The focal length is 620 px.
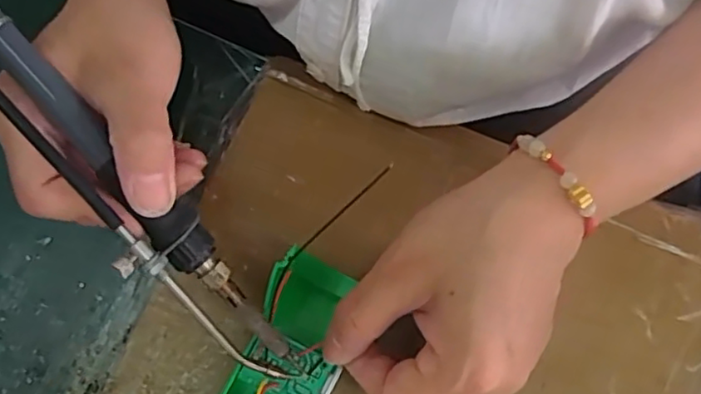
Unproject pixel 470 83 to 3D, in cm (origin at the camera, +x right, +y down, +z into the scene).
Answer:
(5.0, -4.7, 27.2)

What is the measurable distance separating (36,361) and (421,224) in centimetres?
19.5

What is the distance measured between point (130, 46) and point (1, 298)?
14.7cm

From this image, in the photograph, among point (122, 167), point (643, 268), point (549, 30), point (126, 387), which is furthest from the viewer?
point (643, 268)

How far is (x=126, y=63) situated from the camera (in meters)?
0.232

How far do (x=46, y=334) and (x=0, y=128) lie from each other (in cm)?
11.1

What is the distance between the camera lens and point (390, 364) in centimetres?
24.7

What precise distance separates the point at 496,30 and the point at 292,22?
0.282 feet

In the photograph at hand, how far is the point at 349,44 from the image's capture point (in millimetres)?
258

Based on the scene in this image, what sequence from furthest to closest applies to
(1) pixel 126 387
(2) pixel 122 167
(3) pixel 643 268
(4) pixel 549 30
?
1. (3) pixel 643 268
2. (1) pixel 126 387
3. (4) pixel 549 30
4. (2) pixel 122 167

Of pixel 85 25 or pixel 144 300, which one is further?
pixel 144 300

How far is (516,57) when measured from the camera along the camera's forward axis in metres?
0.258

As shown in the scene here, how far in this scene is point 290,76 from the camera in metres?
0.326

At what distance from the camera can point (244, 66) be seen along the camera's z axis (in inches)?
13.00

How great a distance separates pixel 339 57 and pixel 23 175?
5.24 inches

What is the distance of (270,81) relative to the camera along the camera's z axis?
32.5cm

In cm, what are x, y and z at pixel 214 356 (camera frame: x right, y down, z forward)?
(-6.5, 7.6, 28.7)

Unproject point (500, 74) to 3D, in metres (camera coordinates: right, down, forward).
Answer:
(0.061, -0.050, 0.267)

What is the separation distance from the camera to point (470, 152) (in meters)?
0.326

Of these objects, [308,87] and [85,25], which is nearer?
[85,25]

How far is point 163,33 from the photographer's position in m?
0.256

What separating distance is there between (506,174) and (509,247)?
0.028 meters

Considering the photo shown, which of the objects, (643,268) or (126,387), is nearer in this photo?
(126,387)
